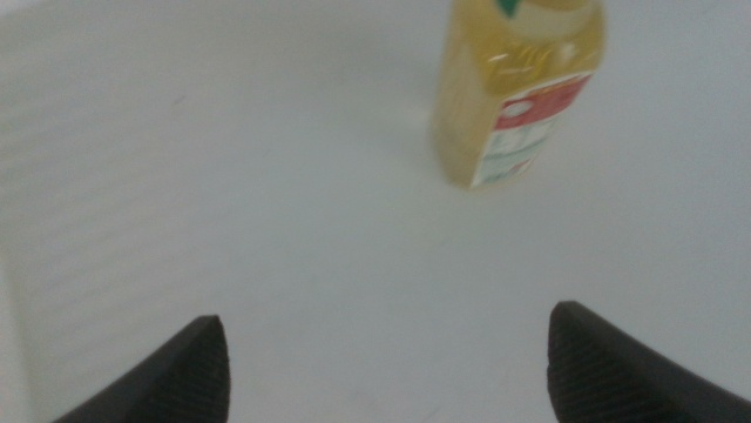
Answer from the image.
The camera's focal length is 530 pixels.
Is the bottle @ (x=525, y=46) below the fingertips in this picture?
no
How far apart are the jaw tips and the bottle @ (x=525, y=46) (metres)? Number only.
0.146
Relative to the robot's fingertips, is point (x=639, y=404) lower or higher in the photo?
lower
